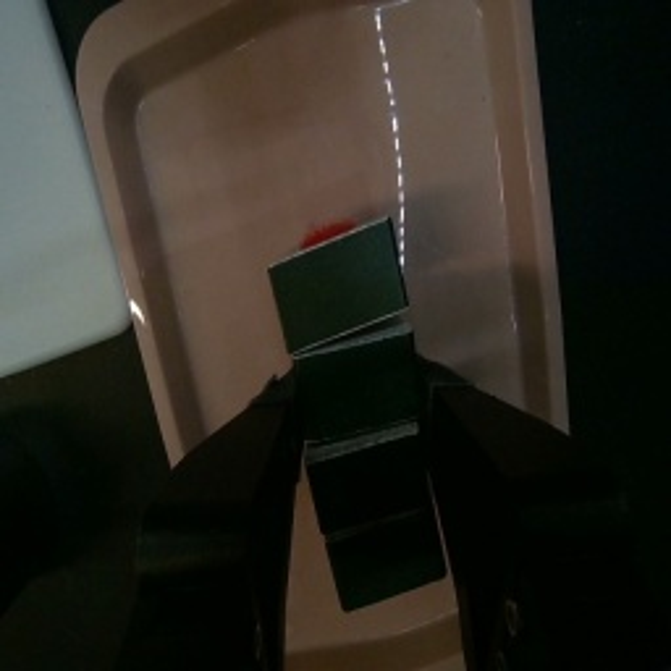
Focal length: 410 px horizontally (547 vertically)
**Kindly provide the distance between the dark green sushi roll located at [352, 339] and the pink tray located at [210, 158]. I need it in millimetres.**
78 millimetres

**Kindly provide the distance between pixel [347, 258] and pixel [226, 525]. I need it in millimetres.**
60 millimetres

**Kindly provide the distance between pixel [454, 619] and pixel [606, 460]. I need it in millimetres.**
83 millimetres

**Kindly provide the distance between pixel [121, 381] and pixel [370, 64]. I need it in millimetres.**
130 millimetres

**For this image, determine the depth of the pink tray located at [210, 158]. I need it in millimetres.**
148 millimetres

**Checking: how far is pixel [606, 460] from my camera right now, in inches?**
6.8 inches

